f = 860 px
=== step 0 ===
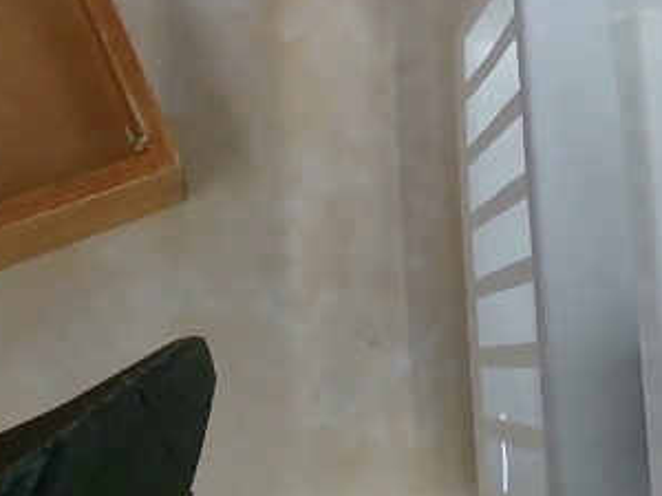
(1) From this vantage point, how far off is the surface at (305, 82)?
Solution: 278 mm
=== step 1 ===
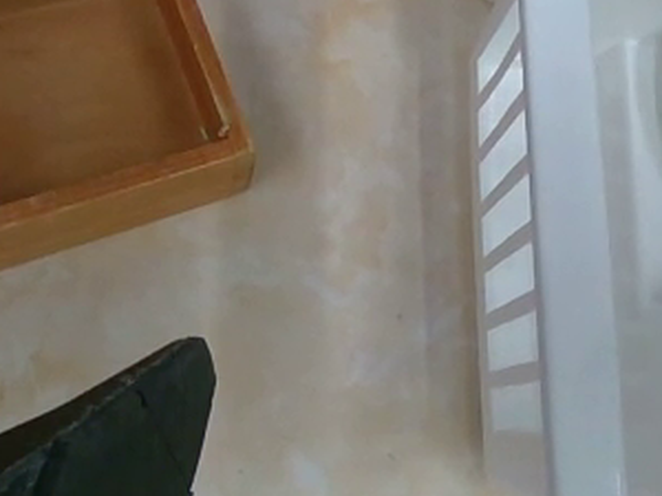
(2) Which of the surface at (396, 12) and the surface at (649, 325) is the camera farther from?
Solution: The surface at (396, 12)
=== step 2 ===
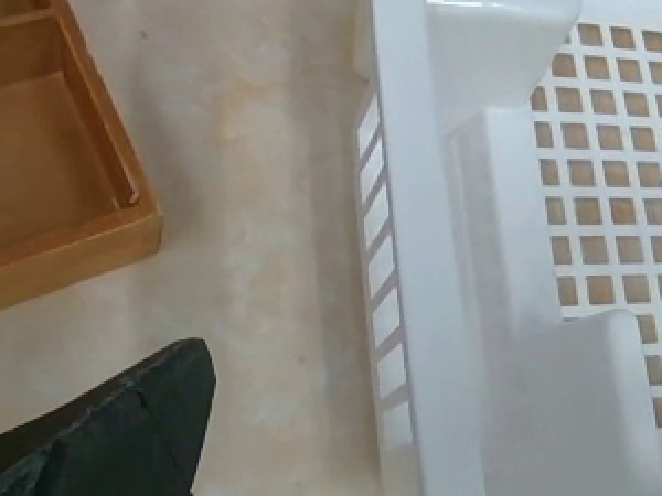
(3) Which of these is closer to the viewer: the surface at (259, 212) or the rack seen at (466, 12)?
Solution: The rack seen at (466, 12)
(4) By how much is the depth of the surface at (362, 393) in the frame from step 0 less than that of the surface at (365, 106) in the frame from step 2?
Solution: 79 mm
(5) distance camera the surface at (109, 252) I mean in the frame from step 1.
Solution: 307 mm
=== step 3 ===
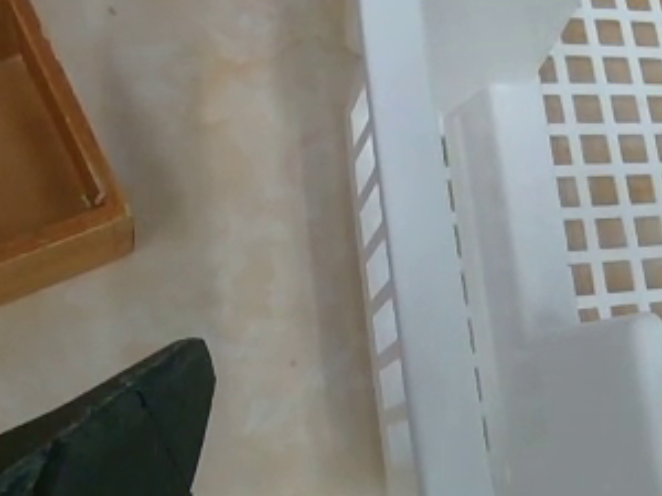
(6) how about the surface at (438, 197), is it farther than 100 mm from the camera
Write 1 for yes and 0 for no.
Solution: 1
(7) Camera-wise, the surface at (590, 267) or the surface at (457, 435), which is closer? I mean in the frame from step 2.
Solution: The surface at (457, 435)
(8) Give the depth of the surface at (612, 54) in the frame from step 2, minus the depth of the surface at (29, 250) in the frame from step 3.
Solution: 158 mm
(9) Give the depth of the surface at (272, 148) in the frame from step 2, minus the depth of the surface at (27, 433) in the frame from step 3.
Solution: 273 mm
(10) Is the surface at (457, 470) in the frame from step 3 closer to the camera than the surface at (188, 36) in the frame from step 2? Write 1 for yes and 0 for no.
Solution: 1
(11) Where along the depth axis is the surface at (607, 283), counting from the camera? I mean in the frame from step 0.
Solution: 136 mm
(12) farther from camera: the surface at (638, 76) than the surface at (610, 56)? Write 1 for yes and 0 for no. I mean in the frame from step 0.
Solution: 1
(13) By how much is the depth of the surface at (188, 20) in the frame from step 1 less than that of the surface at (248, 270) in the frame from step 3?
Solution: 68 mm
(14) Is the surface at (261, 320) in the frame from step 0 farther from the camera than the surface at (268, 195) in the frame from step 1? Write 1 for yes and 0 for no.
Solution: 0
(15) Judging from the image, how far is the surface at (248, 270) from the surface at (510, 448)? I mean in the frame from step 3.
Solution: 126 mm
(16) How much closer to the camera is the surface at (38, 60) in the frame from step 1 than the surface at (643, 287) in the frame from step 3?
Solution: 53 mm
